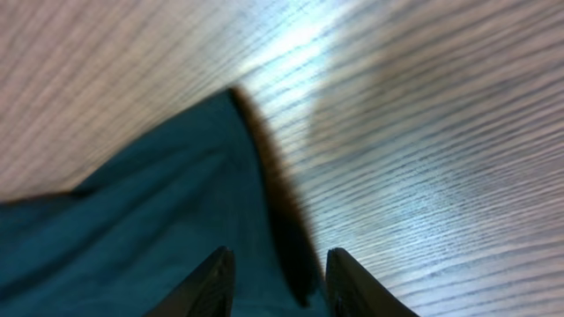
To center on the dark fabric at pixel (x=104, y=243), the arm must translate left.
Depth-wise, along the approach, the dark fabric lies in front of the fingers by 10.6 cm.
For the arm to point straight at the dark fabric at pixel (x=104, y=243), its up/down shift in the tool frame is 8.7 cm down.
